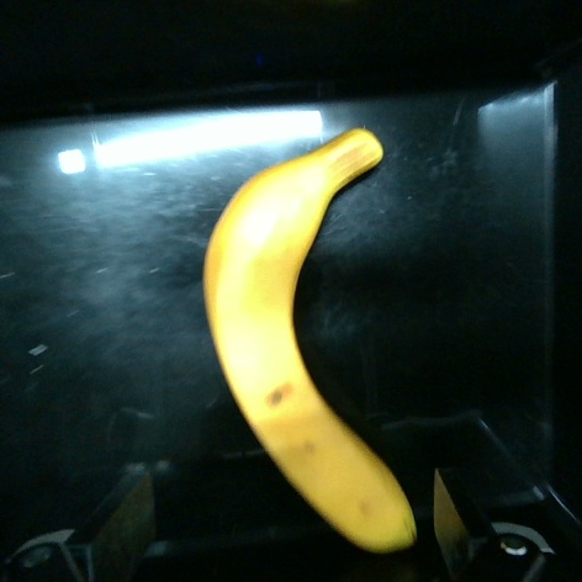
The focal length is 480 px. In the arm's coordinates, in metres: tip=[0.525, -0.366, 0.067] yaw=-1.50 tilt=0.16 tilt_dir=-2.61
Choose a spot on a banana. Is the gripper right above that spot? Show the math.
Banana: at (266, 227)
Going straight down, the gripper lands at: (295, 430)
Error right in the image ≈ -0.008 m
Error up in the image ≈ 0.083 m
Image right, in the arm's axes = (cos(yaw), sin(yaw)) = (cos(-1.50), sin(-1.50)) = (0.071, -0.997)
Image up, in the arm's axes = (-sin(yaw), cos(yaw)) = (0.997, 0.071)
Move = error right × image right + error up × image up = -0.008 × (0.071, -0.997) + 0.083 × (0.997, 0.071) = (0.082, 0.014) m
Goal = tip + move = (0.525, -0.366) + (0.082, 0.014) = (0.607, -0.352) m
Distance to move = √(0.082² + 0.014²) = 0.083 m
Lined up (within 0.02 m)? 0.083 ≥ 0.02, so no
